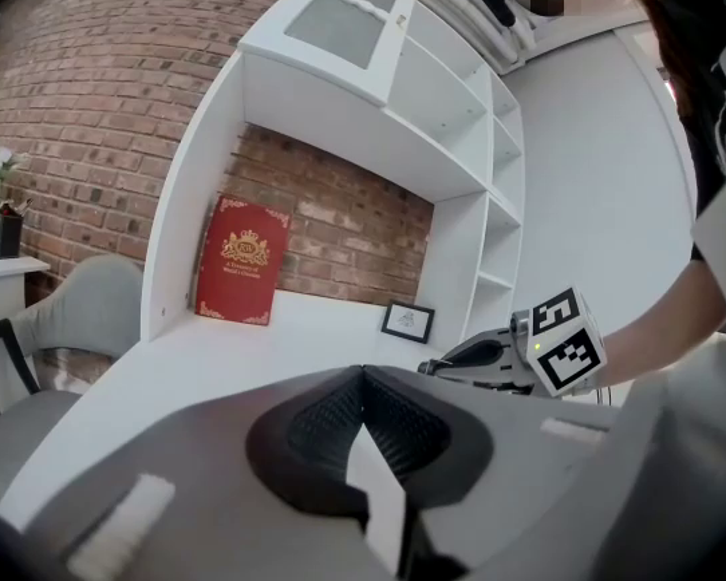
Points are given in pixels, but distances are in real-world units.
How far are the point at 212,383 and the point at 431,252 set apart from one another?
0.71 metres

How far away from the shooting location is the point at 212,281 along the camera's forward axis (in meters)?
0.39

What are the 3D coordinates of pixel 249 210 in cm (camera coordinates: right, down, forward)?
(-25.7, -17.5, 39.9)

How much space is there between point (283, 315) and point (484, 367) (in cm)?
48.5

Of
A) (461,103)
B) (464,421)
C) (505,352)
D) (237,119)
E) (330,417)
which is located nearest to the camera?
(464,421)

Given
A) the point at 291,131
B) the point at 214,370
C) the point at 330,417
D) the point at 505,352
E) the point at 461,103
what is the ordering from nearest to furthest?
the point at 330,417, the point at 505,352, the point at 214,370, the point at 291,131, the point at 461,103

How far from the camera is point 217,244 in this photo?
15.13 inches

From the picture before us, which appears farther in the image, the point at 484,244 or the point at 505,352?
the point at 484,244

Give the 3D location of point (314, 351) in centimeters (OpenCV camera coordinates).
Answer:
(-10.1, 12.8, 41.1)

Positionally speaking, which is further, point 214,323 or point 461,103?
point 461,103

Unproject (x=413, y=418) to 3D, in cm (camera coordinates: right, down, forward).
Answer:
(1.8, 4.7, 6.8)

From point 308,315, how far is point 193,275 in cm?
31.9

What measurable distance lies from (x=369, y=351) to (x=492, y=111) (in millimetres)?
912

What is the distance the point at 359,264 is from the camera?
2.321 feet

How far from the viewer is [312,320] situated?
0.58 metres

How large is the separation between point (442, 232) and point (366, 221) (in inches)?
10.86

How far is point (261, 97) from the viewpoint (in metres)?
0.30

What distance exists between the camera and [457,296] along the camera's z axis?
22.92 inches

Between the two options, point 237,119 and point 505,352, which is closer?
point 505,352

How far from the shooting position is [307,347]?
422mm

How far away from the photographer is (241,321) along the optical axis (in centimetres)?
43.4

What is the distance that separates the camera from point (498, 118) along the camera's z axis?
700 mm

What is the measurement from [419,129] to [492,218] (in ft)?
1.50
